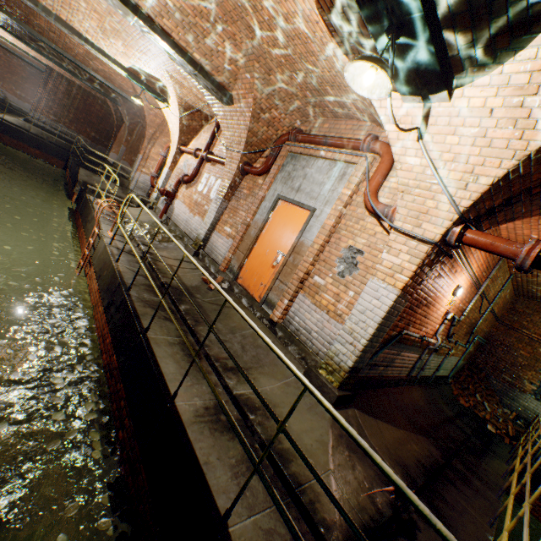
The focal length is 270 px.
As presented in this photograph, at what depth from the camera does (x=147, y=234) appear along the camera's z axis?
26.4 ft

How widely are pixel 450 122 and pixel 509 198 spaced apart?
1.16 meters

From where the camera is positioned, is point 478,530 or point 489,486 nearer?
point 478,530

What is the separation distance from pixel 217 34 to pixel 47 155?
19.6 meters

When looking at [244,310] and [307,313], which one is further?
[244,310]

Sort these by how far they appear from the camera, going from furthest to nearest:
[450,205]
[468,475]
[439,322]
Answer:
[439,322], [468,475], [450,205]

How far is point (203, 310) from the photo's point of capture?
523cm

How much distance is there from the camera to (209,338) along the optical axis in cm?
439

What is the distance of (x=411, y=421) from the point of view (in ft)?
17.5

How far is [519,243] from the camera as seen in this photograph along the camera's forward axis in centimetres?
295

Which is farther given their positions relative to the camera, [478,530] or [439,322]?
[439,322]

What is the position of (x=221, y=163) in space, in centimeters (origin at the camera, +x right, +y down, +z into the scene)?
(-151, -326, 824)

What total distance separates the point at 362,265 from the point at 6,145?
2310cm

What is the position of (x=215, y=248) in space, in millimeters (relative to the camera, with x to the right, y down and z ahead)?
(-1483, -586, 7355)

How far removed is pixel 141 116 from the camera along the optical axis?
14164 millimetres

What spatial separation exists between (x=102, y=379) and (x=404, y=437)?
16.7 feet

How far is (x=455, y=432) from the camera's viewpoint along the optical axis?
6.28 m

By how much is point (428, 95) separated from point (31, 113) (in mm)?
25186

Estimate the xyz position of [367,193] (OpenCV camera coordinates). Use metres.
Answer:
(1.55, -1.24, 4.32)

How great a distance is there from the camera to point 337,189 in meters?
4.96

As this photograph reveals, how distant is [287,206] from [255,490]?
15.6ft

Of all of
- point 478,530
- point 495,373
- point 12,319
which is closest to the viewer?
point 478,530

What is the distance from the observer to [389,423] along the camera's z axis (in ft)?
15.2
